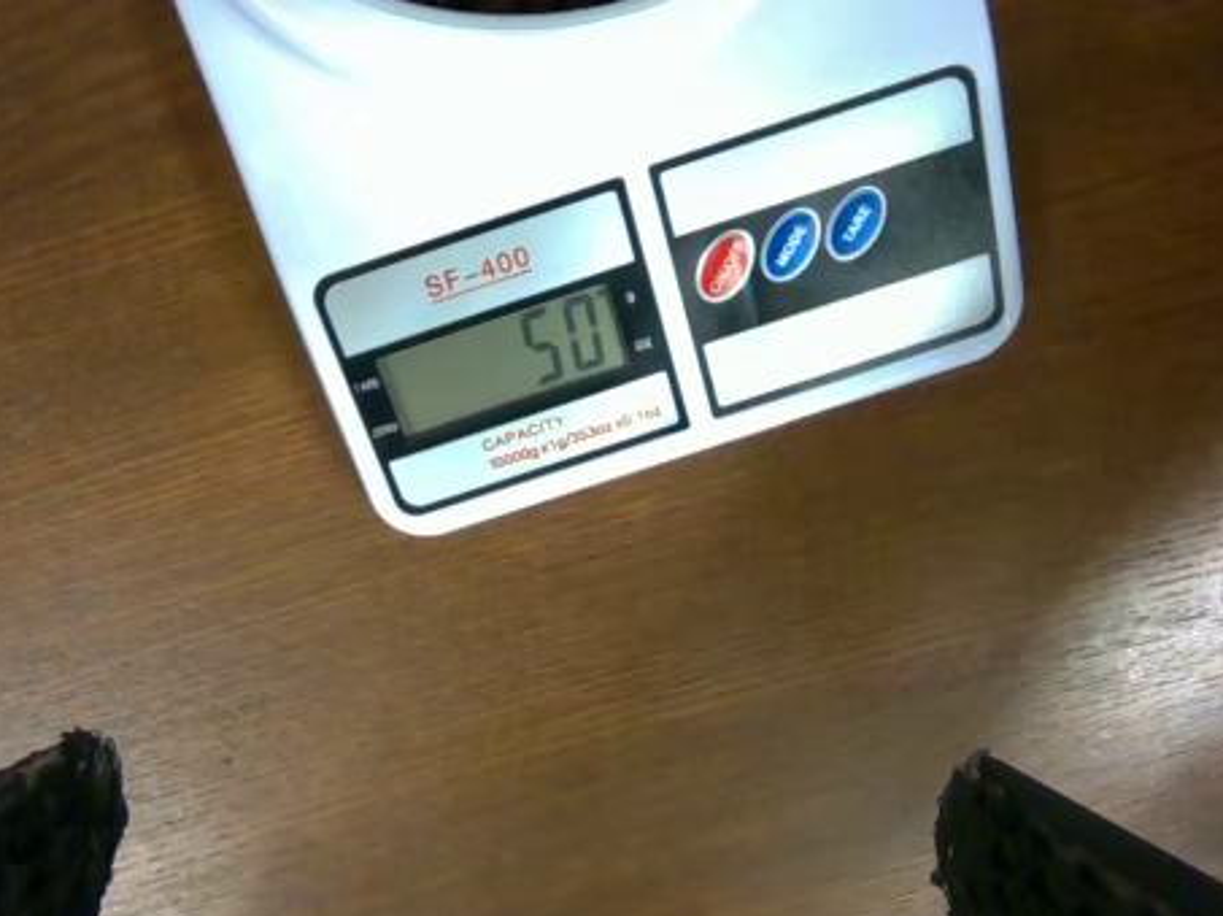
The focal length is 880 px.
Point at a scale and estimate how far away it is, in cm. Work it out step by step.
Position in the image: (638, 225)
Edge pixels: (276, 267), (1019, 267)
Apparent span = 1019 - 276 = 743 px
Physical span ≈ 15.9 cm
Distance = focal length · physical span / apparent span = 880 · 15.9 / 743 = 18.8 cm
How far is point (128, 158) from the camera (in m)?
0.196
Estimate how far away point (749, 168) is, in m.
0.180
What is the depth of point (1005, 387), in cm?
21.2
